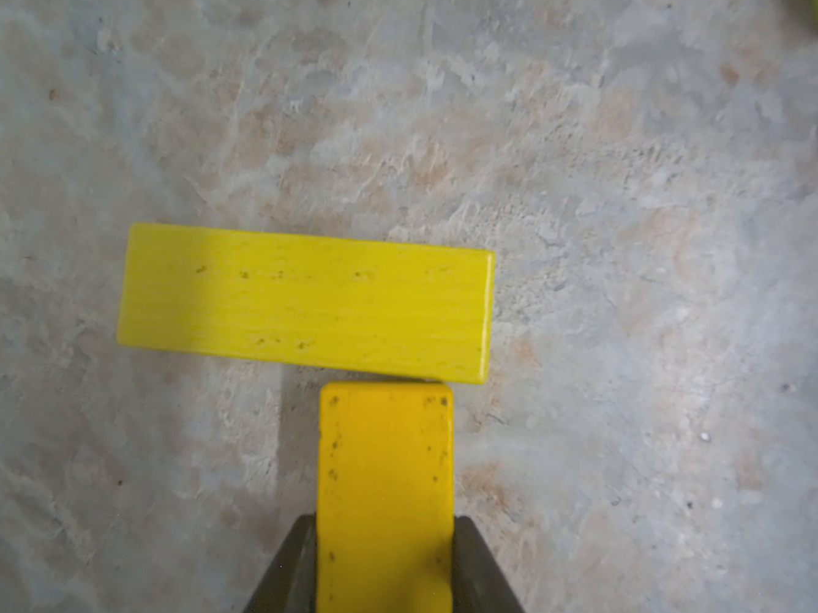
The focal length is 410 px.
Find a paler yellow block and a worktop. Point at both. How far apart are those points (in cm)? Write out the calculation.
Paler yellow block: pixel (308, 303), depth ≈ 9.1 cm
Worktop: pixel (646, 356), depth ≈ 9.7 cm
Difference across the image ≈ 8.0 cm
Depth difference = 9.7 - 9.1 = 0.6 cm
Straight-line distance = sqrt(difference across the image^2 + depth difference^2) = sqrt(8.0^2 + 0.6^2) = 8.0 cm
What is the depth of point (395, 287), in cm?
8.9
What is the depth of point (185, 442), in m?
0.104
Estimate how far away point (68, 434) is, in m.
0.106
